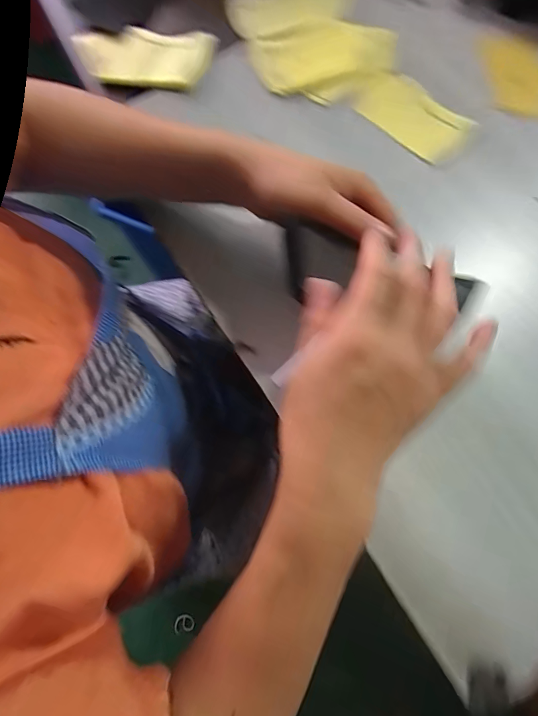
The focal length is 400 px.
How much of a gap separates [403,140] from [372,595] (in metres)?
1.047

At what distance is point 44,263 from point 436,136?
39.6 cm

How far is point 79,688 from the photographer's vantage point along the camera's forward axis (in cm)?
19.4

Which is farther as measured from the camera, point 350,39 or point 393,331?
point 350,39

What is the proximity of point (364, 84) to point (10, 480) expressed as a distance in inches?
19.25

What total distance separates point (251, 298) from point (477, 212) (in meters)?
0.245

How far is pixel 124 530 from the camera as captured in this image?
0.712ft

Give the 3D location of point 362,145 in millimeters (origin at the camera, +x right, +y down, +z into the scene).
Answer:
(100, -226, 428)

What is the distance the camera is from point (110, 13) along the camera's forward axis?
467mm

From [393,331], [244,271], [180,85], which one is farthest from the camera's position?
[180,85]

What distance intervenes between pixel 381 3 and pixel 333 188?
0.353 meters

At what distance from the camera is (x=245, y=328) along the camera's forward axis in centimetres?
36.0

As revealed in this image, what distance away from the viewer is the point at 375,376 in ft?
0.693

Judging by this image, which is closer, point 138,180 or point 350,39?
point 138,180

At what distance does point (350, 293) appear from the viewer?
223mm

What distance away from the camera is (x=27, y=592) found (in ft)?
0.581

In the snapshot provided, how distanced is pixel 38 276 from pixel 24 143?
0.501 ft

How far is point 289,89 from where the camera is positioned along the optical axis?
0.431m

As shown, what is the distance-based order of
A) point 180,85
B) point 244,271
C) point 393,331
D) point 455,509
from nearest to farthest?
1. point 393,331
2. point 455,509
3. point 244,271
4. point 180,85

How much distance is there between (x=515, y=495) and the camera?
1.087 ft

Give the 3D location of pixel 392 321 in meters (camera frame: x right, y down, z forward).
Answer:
(0.066, -0.019, 0.217)

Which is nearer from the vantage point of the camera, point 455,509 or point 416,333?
point 416,333

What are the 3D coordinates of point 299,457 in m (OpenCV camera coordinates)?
(0.016, 0.053, 0.215)
